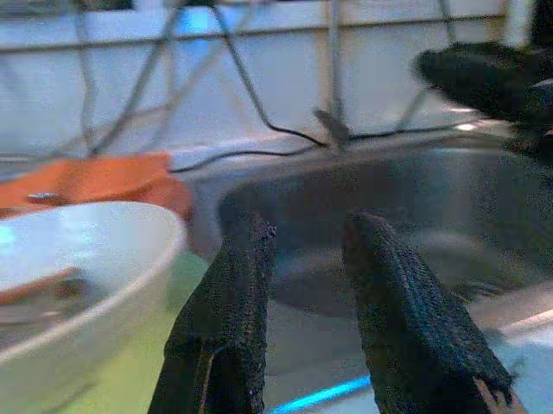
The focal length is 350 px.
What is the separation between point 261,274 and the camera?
75 mm

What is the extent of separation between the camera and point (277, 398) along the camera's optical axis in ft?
0.534

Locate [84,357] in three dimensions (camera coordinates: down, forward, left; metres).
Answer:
(0.060, 0.140, 0.078)

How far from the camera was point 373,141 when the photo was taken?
1.998 feet

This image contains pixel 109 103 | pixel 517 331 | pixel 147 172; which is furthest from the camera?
pixel 109 103

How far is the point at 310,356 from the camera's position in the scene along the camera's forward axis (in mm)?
185

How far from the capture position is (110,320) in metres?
0.140

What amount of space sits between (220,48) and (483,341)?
52.0 cm

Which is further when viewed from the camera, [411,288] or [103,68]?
[103,68]

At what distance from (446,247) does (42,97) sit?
2.149 ft

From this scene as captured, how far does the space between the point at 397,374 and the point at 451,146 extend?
574mm

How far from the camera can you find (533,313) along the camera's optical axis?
195 millimetres

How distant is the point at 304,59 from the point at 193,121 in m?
0.199

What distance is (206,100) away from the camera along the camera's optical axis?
1.735 ft

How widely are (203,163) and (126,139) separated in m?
0.117

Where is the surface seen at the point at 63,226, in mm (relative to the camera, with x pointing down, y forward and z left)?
(12, 224, 138)

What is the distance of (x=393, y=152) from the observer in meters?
0.561

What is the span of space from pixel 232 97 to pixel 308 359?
44.3 cm

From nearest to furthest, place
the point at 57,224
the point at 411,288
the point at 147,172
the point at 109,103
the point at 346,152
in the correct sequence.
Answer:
1. the point at 411,288
2. the point at 57,224
3. the point at 147,172
4. the point at 109,103
5. the point at 346,152

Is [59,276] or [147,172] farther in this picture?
[147,172]

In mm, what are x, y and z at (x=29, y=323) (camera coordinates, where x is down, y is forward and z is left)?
(56, 168, 120)

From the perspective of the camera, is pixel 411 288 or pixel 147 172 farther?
pixel 147 172

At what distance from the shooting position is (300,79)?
1.826ft
